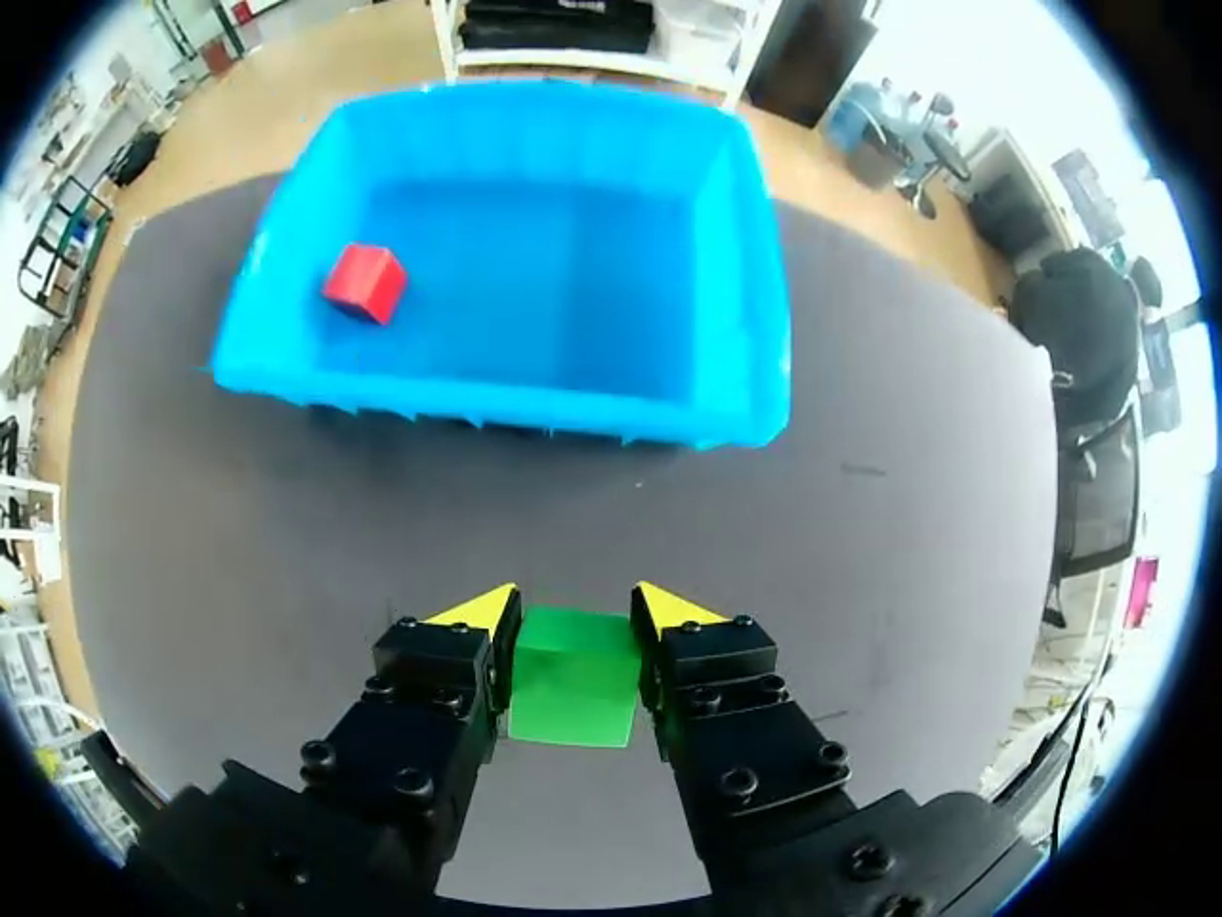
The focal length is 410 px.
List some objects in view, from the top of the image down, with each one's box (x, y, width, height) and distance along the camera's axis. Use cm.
blue plastic bin: [212, 82, 578, 365]; 20.3 cm
red cube: [323, 245, 84, 80]; 16.1 cm

